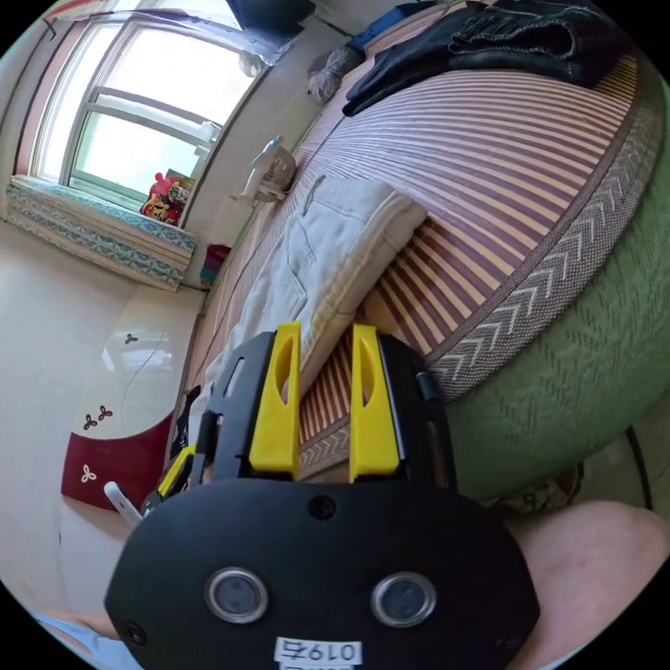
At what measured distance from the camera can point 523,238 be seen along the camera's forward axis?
12.3cm

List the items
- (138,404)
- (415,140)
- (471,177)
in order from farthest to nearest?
(138,404), (415,140), (471,177)

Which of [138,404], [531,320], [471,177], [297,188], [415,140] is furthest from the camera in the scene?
[138,404]

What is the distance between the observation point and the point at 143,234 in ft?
5.697

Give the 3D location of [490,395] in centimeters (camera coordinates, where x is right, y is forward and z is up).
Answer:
(10.4, 13.5, -4.1)

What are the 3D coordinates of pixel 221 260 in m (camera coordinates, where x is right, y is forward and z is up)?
(-1.254, 2.323, 0.817)

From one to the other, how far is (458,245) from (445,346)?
85mm

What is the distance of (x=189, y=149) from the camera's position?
5.493 ft

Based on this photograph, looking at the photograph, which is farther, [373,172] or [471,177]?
[373,172]

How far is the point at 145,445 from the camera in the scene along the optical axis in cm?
116.7

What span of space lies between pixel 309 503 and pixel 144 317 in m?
2.641

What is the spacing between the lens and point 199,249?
2.209m

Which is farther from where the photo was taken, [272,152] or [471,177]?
[272,152]

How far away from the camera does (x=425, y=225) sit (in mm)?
205

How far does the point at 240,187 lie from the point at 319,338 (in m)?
2.325

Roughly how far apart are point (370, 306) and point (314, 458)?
0.185 metres

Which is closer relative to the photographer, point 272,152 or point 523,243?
point 523,243

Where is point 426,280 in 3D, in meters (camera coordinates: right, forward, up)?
(0.080, 0.191, 0.046)

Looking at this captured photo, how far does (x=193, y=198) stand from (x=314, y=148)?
173.4 cm

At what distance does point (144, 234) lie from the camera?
1.738m

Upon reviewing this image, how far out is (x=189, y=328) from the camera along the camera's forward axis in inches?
82.54

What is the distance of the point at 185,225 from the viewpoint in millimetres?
2001

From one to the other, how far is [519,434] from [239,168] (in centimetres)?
252.2
